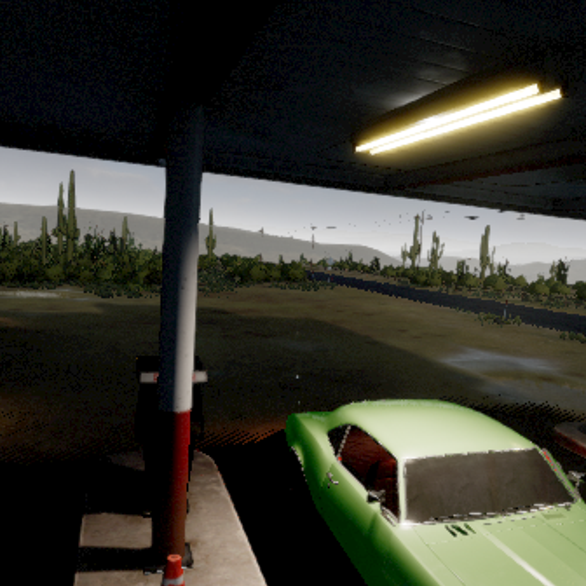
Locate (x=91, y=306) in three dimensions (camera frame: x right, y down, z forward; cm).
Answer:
(-888, 63, 2619)

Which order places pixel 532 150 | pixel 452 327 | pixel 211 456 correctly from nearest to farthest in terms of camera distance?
pixel 532 150 → pixel 211 456 → pixel 452 327

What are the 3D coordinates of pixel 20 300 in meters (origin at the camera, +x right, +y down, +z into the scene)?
(-12.30, 0.42, 27.15)

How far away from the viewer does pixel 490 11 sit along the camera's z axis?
2.82m

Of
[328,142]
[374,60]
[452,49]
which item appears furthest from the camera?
[328,142]

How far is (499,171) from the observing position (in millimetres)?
6491

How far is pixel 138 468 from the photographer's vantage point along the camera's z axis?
698 centimetres

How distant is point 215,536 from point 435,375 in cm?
968

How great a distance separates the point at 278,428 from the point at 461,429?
480 cm

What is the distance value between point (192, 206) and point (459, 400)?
8848 millimetres

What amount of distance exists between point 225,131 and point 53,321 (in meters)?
15.3

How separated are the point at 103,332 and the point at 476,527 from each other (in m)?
16.3

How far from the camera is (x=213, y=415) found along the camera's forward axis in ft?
32.1

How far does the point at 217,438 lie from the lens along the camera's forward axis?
8.77 meters

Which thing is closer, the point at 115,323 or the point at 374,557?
the point at 374,557

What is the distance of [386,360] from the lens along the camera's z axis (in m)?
15.9

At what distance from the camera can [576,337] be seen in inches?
826

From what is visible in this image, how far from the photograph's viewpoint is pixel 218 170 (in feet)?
27.8

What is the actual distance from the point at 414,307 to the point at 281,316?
10.2 meters

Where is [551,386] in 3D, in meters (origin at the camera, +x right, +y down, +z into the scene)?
(6.54, 2.36, 13.35)

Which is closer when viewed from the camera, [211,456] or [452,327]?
[211,456]

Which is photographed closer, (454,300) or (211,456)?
(211,456)

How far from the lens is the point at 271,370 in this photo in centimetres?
1365
